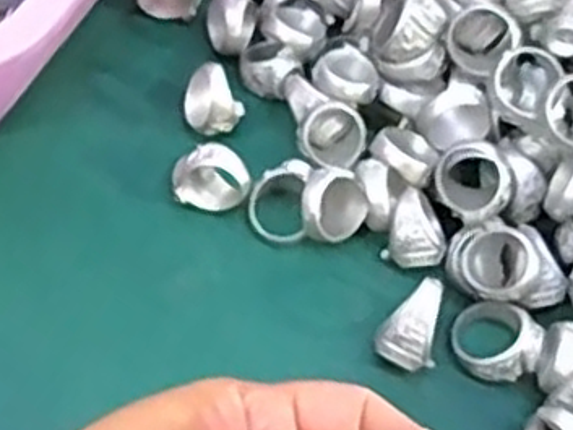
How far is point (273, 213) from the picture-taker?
360 millimetres

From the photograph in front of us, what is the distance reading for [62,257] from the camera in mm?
341

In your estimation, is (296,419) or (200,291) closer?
(296,419)

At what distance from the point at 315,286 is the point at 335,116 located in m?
0.063

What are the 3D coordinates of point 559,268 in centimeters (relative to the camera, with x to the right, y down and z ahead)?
(9.2, 1.8, 35.0)

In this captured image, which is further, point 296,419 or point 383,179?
point 383,179

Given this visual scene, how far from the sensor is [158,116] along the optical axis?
38.1 centimetres

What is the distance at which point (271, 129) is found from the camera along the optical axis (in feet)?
1.269

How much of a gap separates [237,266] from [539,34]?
0.139m

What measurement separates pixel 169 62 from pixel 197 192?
0.070 metres

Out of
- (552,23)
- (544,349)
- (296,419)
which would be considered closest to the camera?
(296,419)

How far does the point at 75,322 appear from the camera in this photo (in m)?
0.331

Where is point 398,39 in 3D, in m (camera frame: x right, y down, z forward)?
(0.040, -0.064, 0.365)

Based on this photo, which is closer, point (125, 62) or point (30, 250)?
point (30, 250)

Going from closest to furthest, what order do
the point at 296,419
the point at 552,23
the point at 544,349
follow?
the point at 296,419 → the point at 544,349 → the point at 552,23

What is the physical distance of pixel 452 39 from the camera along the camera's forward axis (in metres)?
0.370

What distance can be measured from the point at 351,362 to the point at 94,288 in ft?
0.295

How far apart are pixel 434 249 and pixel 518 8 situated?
91 millimetres

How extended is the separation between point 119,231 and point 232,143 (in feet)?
0.190

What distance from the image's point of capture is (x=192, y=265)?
349mm

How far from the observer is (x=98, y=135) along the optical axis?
37.5 cm

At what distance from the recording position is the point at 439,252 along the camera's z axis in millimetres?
350

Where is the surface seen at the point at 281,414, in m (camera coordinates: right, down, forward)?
(-0.001, 0.050, 0.253)
